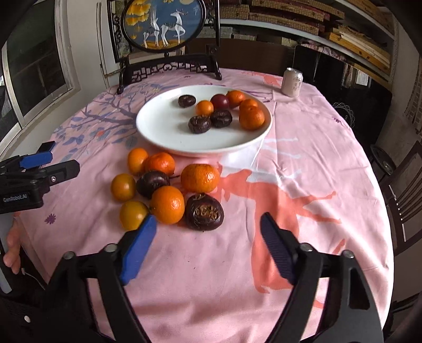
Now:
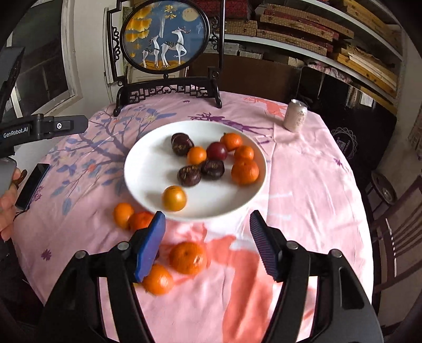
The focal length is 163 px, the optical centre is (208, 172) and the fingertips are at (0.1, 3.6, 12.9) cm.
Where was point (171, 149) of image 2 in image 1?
[179, 107]
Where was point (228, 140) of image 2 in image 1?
[232, 95]
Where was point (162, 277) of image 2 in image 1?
[174, 199]
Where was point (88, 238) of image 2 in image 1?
[97, 191]
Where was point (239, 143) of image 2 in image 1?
[243, 98]
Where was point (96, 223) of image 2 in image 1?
[106, 176]
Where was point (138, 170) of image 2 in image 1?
[150, 123]
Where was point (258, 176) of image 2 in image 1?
[264, 120]
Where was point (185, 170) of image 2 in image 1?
[196, 118]
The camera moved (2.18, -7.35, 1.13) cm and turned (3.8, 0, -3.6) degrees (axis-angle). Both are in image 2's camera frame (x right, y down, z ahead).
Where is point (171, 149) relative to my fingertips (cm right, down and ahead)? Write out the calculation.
Match in image 1: (179, 107)
Lens distortion: too large to triangulate
Depth ~ 33.4 cm
Right of the camera ~ -7.8 cm
Down from the camera ~ -4.9 cm
From the fingertips = (right, down, depth) - fingertips = (-7.8, -4.9, 33.4) - (0.1, 3.6, 12.9) = (-7.9, -8.5, 20.5) cm
Between the fingers? no
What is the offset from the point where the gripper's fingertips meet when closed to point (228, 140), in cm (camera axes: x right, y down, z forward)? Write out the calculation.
Match in image 1: (232, 95)
Lens distortion: too large to triangulate
Depth ~ 30.9 cm
Right of the camera = (x - centre x) * depth / focal length = (228 - 208) * 30.9 / 163 = 3.8 cm
Down from the camera = (y - centre y) * depth / focal length = (140 - 172) * 30.9 / 163 = -6.1 cm
From the fingertips = (right, down, depth) - fingertips = (3.8, -6.1, 30.9) - (0.1, 3.6, 12.9) = (3.7, -9.7, 18.0) cm
Between the fingers? no
